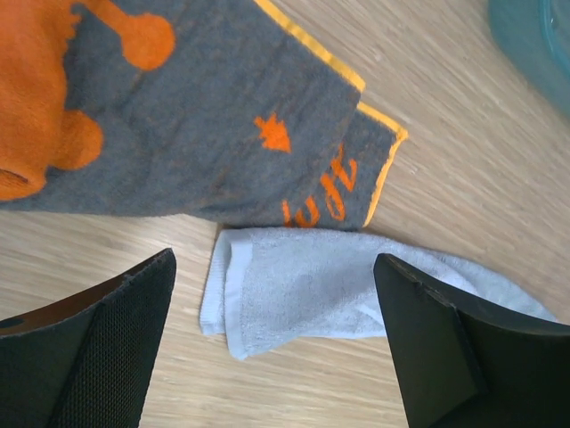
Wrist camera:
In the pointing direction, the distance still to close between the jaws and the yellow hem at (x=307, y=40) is 7.6 inches.
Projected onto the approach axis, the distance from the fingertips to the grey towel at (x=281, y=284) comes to 2.8 inches.
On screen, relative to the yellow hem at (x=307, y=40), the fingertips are lower.
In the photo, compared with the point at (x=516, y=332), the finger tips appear higher.
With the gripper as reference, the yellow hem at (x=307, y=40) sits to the right.
